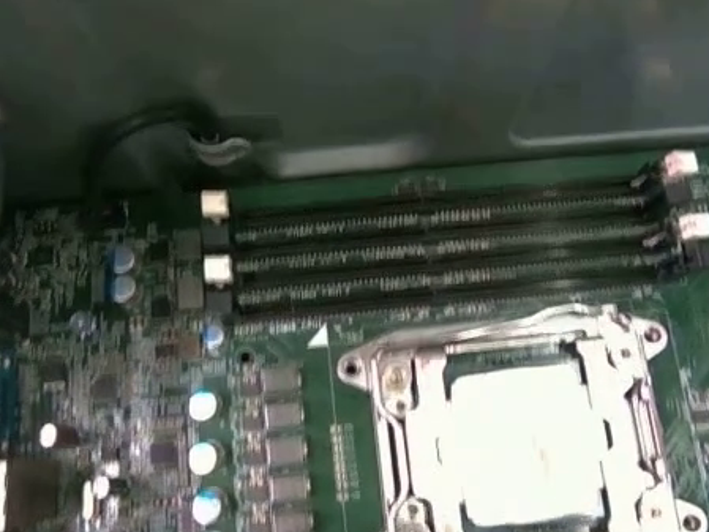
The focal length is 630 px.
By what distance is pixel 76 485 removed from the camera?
0.18m

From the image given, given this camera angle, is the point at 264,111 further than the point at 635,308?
No

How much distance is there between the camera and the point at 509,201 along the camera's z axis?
0.20 m

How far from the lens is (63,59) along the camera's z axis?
5.58 inches

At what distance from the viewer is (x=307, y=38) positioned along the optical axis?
0.485ft

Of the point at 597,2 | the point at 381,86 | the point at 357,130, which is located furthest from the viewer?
the point at 357,130

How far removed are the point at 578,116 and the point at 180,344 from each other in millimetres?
139

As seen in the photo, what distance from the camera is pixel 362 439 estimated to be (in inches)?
7.19

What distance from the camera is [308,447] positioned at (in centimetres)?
18.2

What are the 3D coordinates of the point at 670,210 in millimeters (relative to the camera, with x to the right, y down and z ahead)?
(96, -17, 189)

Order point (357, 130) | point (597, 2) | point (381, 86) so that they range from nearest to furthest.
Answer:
point (597, 2) → point (381, 86) → point (357, 130)

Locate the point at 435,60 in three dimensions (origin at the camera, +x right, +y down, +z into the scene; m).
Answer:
(0.020, -0.051, 0.160)

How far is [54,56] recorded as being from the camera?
0.14 m

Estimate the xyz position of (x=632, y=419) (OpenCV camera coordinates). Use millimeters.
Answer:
(81, 45, 180)

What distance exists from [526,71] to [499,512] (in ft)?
0.39

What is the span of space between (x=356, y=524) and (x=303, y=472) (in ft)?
0.07

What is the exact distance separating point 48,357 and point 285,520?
0.09m

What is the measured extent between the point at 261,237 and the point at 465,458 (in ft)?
0.30

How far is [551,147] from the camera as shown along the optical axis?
20.6 cm

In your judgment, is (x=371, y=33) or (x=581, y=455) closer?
(x=371, y=33)

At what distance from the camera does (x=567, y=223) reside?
0.20m

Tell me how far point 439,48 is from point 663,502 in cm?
13.9

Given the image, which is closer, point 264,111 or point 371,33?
point 371,33
